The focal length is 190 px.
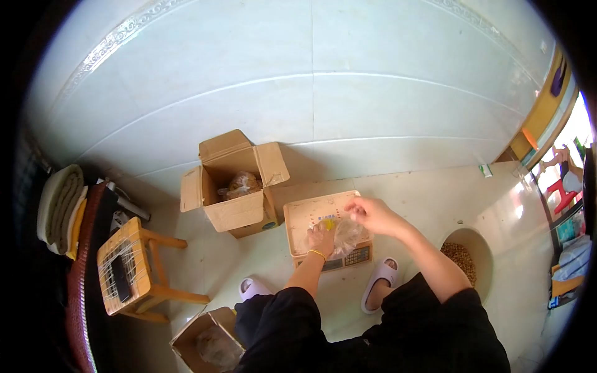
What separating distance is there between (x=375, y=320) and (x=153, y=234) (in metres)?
1.008

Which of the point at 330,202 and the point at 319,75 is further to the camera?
the point at 330,202

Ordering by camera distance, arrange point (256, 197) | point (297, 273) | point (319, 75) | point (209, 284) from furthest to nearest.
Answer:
point (209, 284), point (256, 197), point (319, 75), point (297, 273)

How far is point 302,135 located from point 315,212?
1.017ft

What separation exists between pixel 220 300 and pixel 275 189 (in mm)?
597

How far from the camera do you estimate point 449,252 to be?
58.7cm

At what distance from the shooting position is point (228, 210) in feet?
1.906

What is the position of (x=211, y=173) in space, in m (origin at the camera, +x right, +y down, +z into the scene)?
(-0.414, -0.082, 0.781)

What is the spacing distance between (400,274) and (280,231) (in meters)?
0.579

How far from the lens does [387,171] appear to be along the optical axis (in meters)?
0.983

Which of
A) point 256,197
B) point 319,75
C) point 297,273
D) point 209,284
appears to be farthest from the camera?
point 209,284

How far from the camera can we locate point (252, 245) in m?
0.837

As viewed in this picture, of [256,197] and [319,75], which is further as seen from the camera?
[256,197]

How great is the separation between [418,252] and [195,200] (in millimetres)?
659

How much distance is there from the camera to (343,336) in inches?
23.43

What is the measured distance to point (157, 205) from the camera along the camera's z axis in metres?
0.930

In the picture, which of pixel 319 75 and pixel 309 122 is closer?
pixel 319 75

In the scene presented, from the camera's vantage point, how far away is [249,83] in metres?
0.480

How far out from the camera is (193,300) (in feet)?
1.951

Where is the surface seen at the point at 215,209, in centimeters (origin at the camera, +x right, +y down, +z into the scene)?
(-29.4, 5.8, 58.5)

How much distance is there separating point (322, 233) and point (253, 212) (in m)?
0.225

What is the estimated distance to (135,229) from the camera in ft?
1.574

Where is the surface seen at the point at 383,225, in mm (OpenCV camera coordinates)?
(148, 64, 339)
